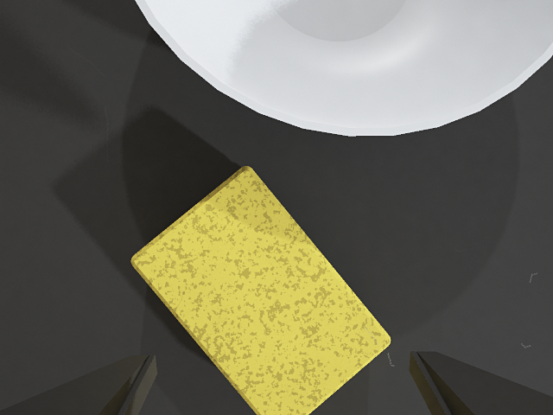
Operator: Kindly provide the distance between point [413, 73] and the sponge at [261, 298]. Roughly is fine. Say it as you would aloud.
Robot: Thirteen centimetres
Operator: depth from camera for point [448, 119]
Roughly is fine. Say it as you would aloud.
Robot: Fourteen centimetres
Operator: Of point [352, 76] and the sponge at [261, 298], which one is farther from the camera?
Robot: Point [352, 76]
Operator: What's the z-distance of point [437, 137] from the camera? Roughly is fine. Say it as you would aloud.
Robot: Twenty centimetres
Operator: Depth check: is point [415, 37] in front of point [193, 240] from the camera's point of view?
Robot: No
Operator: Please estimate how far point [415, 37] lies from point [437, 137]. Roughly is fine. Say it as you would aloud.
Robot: Five centimetres
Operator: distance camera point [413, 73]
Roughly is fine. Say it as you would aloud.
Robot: Eighteen centimetres
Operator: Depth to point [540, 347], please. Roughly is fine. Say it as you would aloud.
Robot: Twenty centimetres
